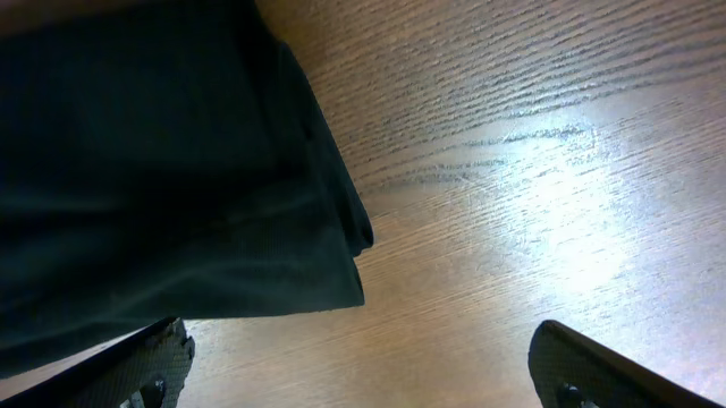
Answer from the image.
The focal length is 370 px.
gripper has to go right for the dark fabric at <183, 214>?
no
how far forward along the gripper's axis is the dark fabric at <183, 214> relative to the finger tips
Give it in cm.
7.5 centimeters
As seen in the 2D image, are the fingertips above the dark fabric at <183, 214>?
no
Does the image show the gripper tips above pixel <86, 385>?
yes
